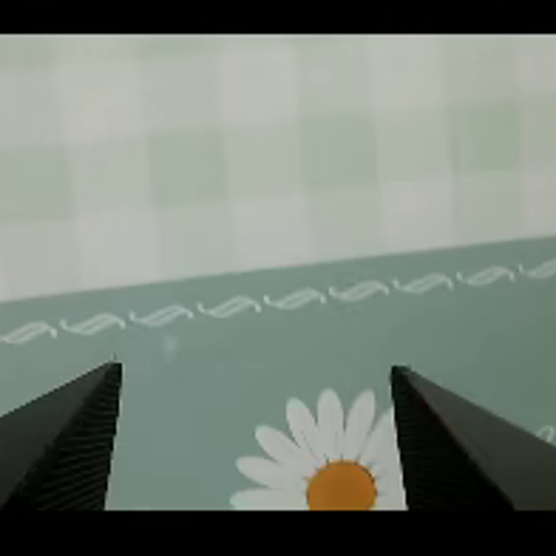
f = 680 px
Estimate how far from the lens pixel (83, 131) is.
33.0 centimeters or so.
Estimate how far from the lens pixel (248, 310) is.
34.9 centimeters or so.
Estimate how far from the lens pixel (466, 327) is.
36.5 centimeters or so.
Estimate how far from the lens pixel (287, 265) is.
35.0 centimeters or so.
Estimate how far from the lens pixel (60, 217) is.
33.2 centimeters or so.
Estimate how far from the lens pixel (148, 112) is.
33.3 centimeters or so.
